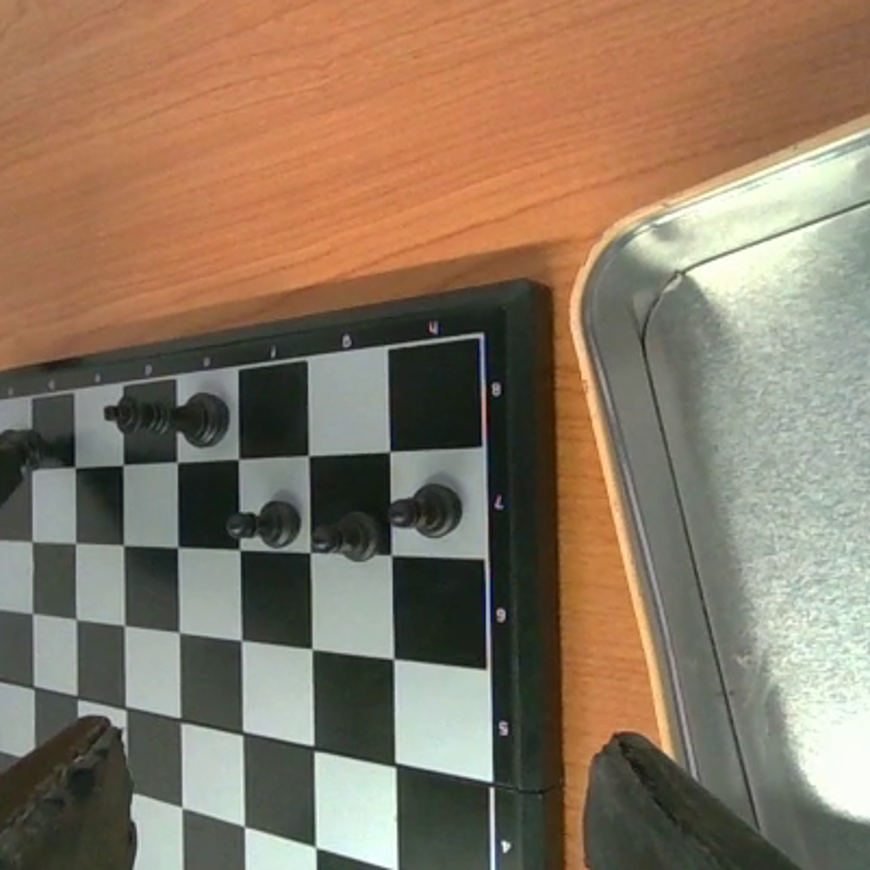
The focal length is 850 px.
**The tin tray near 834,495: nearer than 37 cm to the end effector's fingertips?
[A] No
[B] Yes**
B

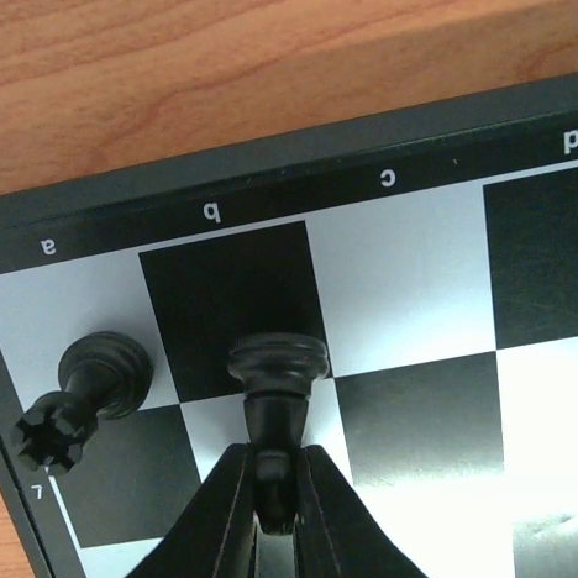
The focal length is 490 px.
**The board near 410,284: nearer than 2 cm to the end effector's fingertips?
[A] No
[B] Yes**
A

